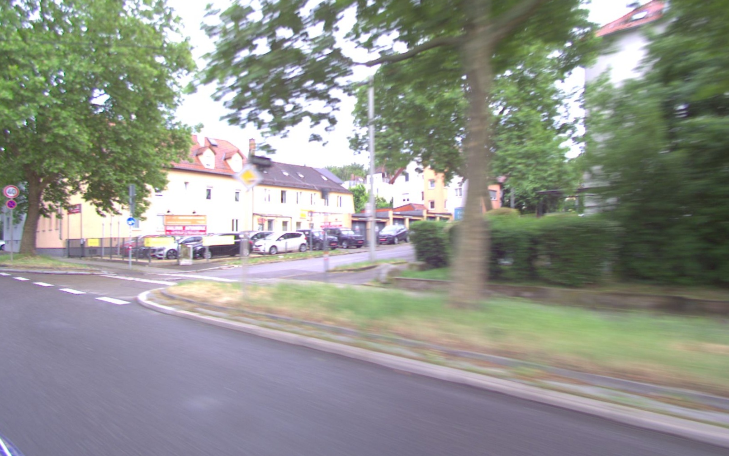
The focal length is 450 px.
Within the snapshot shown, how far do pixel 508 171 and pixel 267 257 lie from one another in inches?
621

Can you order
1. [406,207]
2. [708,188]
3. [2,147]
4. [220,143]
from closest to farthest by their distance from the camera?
[708,188], [2,147], [220,143], [406,207]

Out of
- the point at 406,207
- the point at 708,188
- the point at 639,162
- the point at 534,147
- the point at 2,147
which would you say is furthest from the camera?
the point at 406,207

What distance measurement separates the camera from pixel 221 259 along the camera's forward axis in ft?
93.7

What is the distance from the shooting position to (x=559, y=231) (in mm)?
10496

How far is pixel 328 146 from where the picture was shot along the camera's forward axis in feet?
34.8

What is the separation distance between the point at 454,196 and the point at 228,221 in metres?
28.6

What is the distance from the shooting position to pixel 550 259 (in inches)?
457

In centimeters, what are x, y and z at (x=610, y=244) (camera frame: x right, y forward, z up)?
(539, 990, -35)

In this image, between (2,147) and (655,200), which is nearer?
(655,200)

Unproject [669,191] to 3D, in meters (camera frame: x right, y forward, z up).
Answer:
(6.97, 10.33, 0.81)

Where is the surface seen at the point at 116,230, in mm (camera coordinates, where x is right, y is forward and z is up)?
(-21358, 38856, -210)

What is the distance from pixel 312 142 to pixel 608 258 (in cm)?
720

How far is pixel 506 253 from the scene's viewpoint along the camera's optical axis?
1259 cm

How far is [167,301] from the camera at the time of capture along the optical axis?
9.70 metres

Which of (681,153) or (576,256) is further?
(576,256)

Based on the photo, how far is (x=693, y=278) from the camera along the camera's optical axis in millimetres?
9745

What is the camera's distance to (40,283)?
15.5m

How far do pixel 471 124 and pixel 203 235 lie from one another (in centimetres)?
2346

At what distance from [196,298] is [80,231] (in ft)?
111

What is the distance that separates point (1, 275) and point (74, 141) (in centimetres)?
625

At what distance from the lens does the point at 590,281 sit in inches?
405

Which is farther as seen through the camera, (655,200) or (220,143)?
(220,143)
